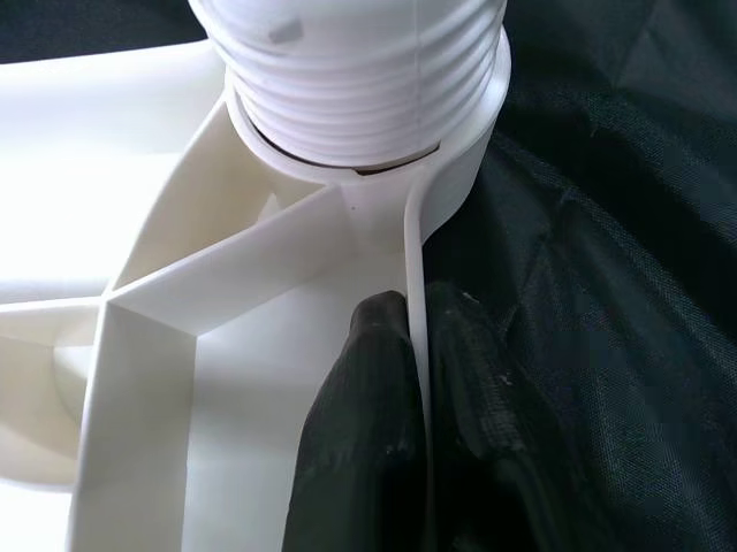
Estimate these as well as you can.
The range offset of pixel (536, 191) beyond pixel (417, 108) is 48 mm.
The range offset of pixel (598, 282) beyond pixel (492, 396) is 55 mm.
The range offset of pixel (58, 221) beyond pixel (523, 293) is 49 mm.
